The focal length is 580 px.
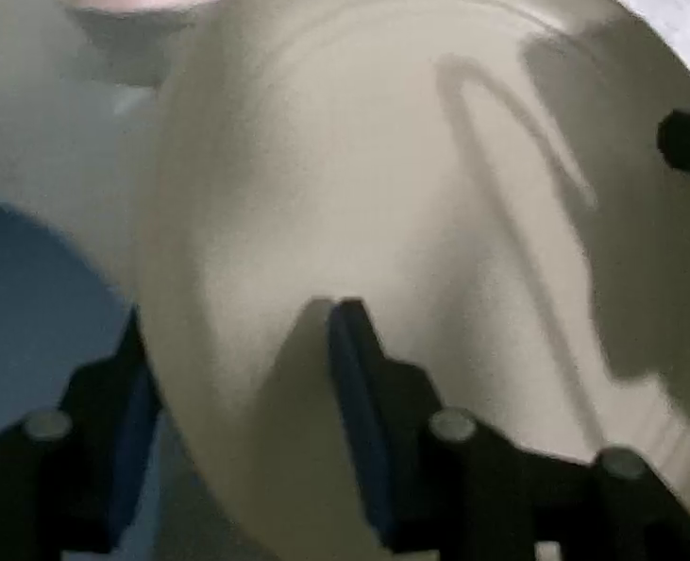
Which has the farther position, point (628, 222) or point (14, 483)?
point (628, 222)

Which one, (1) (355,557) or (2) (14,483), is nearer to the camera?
(2) (14,483)

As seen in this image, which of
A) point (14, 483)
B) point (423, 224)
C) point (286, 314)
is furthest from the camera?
point (423, 224)

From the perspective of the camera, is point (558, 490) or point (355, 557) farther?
point (355, 557)

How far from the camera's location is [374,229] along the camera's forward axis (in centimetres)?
15.0

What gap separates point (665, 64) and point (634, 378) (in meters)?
0.104

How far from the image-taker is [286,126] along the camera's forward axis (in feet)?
0.454

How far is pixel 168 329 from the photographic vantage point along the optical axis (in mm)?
100

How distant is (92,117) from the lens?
0.225 meters

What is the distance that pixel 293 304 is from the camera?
0.129 m

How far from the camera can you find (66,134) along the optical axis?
0.220 m

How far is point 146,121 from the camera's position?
225 mm

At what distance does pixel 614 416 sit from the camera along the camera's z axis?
15.1cm

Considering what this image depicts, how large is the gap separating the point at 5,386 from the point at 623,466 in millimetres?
167

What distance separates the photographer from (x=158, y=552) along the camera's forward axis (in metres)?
0.143

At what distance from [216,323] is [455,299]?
0.228 feet

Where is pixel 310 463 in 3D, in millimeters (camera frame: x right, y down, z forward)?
(-6, 38, 115)

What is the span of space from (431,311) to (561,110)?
8.3 cm

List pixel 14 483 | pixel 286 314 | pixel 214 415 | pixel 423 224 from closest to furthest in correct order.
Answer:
pixel 14 483, pixel 214 415, pixel 286 314, pixel 423 224

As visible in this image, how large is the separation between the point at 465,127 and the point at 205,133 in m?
0.084

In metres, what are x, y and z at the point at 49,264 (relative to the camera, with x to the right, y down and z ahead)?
(-0.093, -0.003, 0.168)

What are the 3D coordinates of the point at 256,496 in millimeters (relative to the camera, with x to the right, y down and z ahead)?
(-15, 41, 102)
